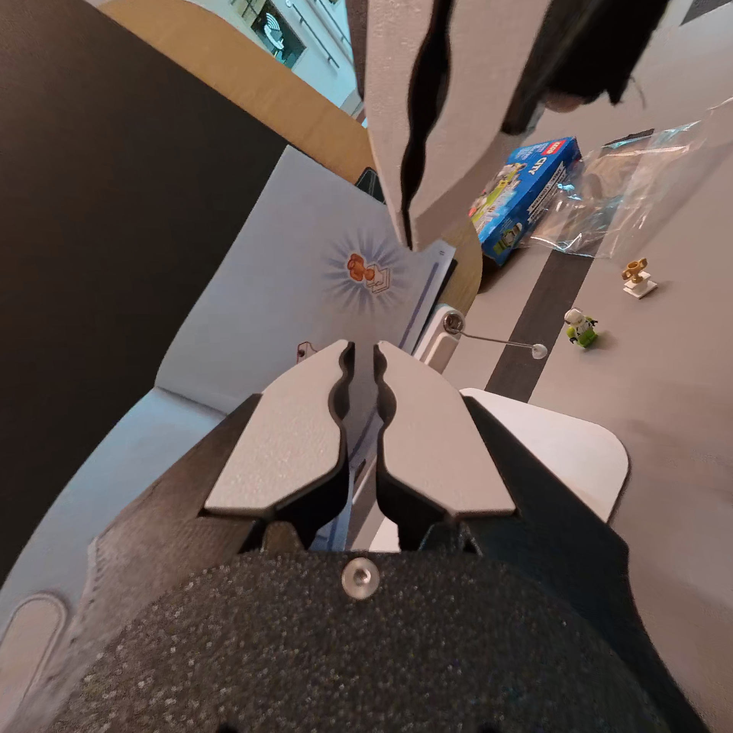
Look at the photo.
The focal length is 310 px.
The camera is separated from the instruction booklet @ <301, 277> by six inches.
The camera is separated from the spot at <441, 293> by seven inches.
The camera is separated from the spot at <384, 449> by three inches.
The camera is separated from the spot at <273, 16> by one hundred forty-three inches.
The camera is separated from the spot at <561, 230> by thirteen inches.
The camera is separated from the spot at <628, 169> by thirteen inches.
